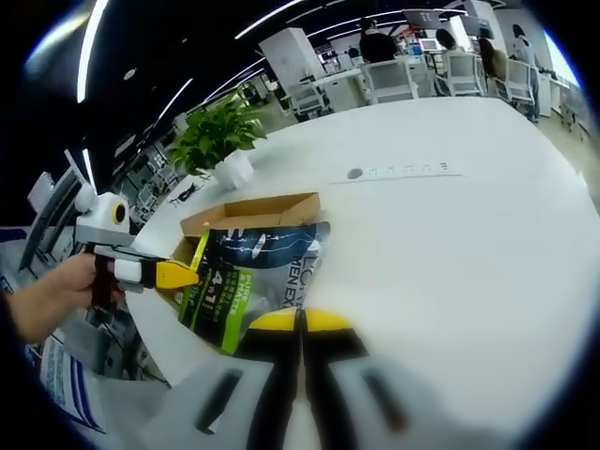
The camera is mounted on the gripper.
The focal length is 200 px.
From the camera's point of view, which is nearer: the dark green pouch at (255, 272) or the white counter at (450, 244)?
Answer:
dark green pouch
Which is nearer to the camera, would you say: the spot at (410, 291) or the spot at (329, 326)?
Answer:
spot at (329, 326)
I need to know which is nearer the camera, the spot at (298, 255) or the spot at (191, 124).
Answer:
spot at (298, 255)
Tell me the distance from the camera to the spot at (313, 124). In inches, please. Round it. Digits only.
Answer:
34
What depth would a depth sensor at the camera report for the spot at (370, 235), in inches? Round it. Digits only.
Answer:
12
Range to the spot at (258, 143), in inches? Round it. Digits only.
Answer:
42
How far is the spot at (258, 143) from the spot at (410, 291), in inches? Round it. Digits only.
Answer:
42
